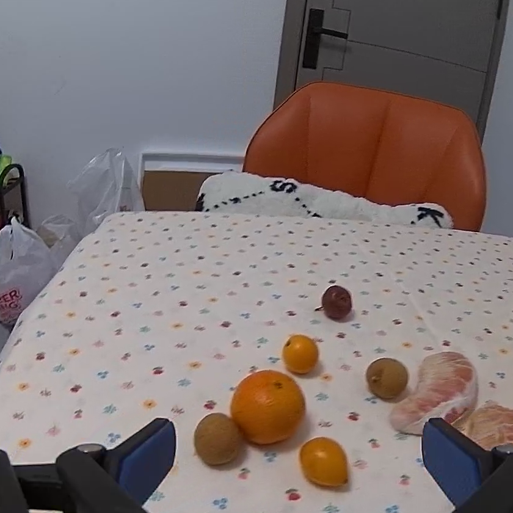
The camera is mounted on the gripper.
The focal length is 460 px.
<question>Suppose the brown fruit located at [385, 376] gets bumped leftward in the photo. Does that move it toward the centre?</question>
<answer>yes</answer>
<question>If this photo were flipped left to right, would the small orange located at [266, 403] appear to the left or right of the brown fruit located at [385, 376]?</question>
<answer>right</answer>
